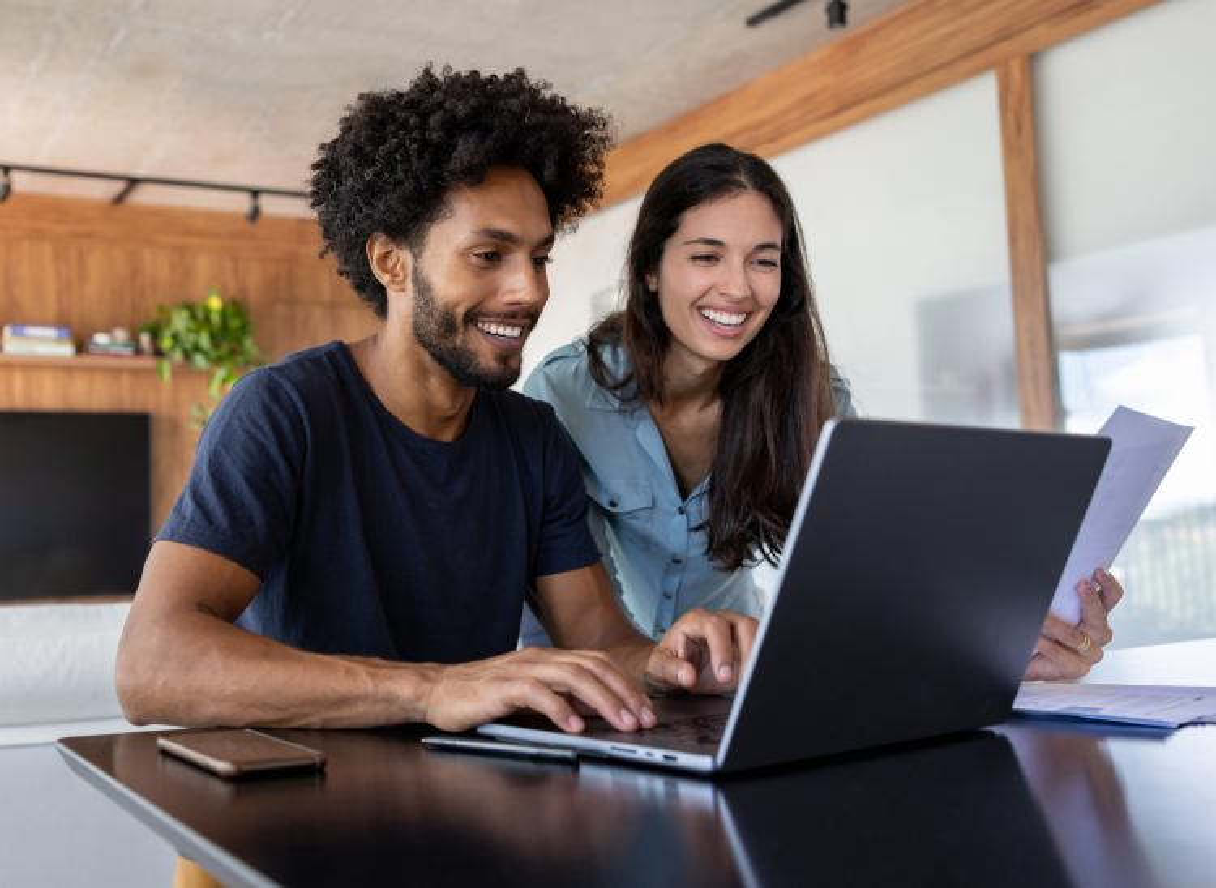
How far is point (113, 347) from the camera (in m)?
6.887
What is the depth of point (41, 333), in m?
6.711
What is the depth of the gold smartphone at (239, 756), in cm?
88.7
